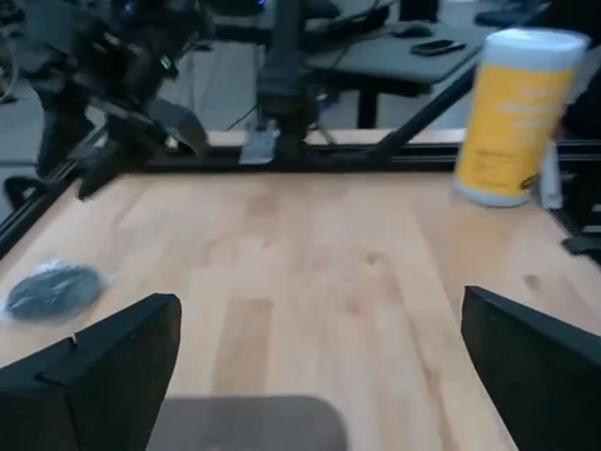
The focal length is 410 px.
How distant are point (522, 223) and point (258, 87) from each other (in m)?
0.414

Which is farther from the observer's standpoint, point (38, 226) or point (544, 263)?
point (38, 226)

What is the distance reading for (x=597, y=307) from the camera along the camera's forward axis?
421 millimetres

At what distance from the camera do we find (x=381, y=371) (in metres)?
0.362

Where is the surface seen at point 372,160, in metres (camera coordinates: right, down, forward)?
(0.114, -0.103, 0.655)

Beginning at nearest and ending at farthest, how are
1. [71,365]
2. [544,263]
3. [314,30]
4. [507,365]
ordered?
[71,365], [507,365], [544,263], [314,30]

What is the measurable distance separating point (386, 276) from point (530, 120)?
0.263 meters

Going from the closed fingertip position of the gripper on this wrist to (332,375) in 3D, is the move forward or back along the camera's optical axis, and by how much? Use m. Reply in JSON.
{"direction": "forward", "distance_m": 0.248}

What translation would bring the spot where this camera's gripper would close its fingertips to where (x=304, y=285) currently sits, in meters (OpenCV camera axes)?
(-0.001, 0.046, 0.341)

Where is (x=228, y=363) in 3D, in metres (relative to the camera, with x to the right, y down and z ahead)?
(-0.066, 0.127, 0.367)

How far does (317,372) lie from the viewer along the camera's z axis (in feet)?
1.182

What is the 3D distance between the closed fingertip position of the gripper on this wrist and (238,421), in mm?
197

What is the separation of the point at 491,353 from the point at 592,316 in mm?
407

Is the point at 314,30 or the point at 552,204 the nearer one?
the point at 552,204

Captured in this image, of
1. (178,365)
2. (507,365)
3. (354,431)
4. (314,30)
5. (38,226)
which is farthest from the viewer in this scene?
(314,30)

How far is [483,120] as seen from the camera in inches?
20.94

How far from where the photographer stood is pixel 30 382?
5.6 cm

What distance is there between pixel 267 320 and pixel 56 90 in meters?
0.278

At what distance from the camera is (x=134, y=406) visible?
0.078 metres

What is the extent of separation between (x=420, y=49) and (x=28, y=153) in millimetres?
2666

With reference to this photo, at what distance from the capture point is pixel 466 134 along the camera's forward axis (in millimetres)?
570

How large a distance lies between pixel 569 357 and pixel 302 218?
48.8 cm

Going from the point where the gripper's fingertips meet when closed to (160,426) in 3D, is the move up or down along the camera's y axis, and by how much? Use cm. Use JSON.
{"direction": "down", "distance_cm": 11.6}

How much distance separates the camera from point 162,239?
1.701 ft

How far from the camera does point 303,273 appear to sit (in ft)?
1.529

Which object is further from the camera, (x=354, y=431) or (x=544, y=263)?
(x=544, y=263)

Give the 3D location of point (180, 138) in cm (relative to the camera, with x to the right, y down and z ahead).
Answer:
(-9.3, -6.7, 31.0)
